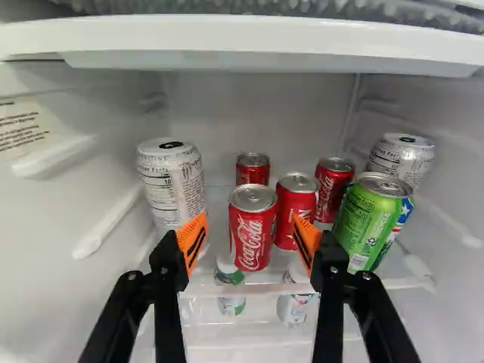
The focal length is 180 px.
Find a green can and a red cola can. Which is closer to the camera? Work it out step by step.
Green can: pixel (370, 211), depth ~ 18.6 cm
Red cola can: pixel (252, 166), depth ~ 27.9 cm
Depths: 18.6 < 27.9
Closer to the camera: green can
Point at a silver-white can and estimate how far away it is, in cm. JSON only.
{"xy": [401, 155], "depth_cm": 20.7}
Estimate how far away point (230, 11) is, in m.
0.097
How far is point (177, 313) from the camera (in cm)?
9.5
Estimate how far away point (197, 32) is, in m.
0.097
